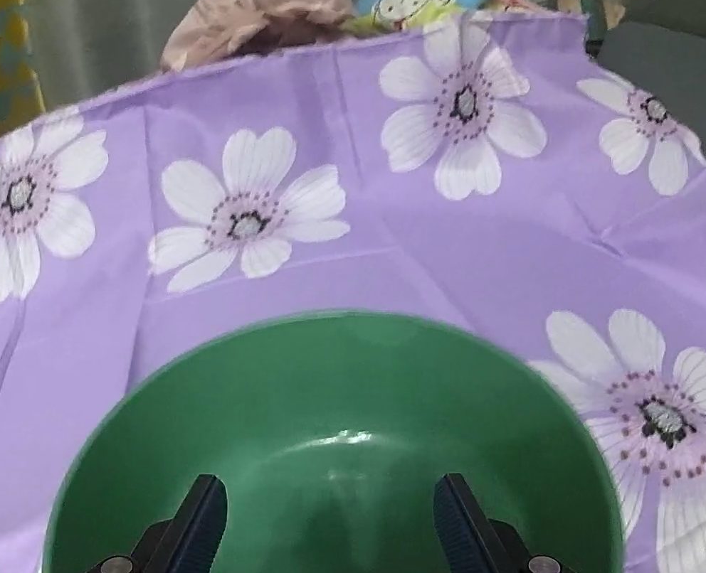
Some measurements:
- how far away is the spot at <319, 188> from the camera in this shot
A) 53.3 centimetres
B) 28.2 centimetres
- A
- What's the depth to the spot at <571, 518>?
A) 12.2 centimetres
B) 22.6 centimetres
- A
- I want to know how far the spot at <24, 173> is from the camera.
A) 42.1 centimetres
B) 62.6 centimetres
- A
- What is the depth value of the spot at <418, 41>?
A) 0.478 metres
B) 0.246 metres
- A
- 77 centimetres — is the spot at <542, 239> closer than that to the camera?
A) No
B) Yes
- B
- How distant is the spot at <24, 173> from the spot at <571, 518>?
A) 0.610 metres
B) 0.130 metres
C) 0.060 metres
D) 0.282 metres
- A
